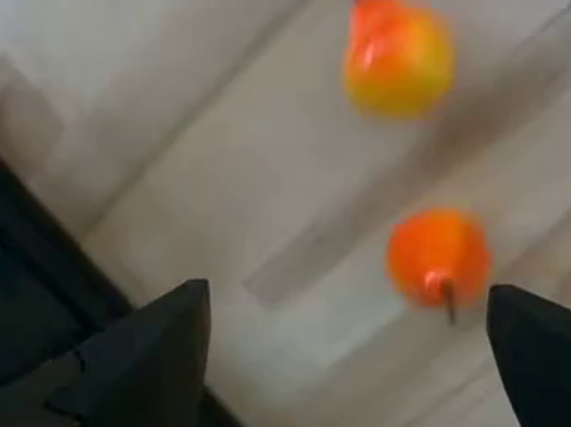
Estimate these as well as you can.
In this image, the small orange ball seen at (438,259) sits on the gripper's right.
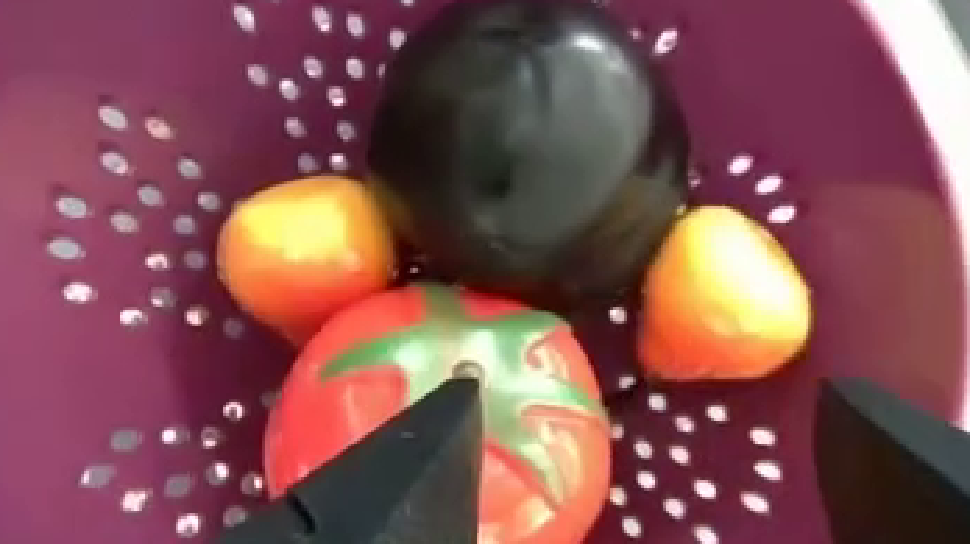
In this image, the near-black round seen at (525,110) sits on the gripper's left.
